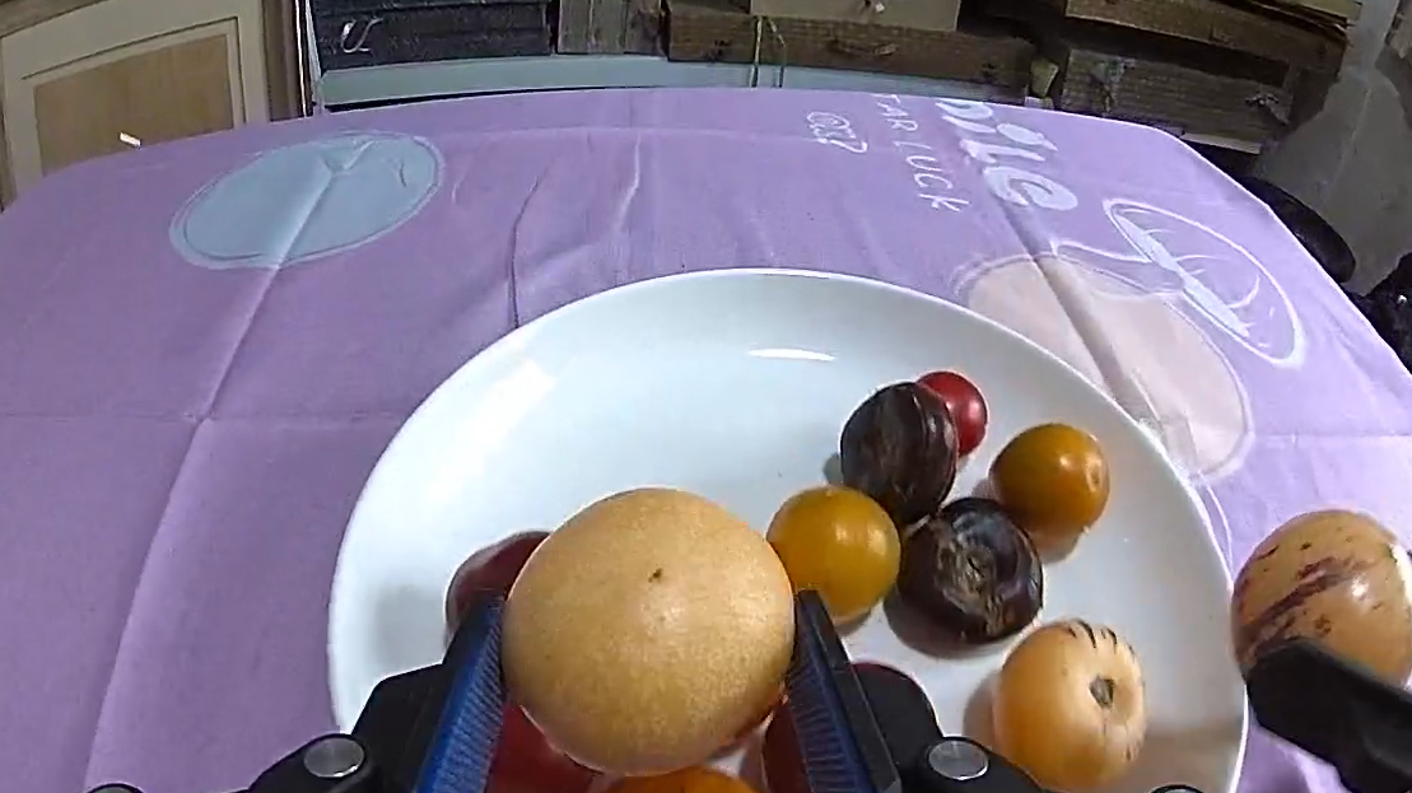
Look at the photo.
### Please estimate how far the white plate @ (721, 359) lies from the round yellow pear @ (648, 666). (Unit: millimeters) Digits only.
191

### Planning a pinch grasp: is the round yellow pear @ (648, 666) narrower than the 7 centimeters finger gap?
yep

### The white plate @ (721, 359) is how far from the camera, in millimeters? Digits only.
279

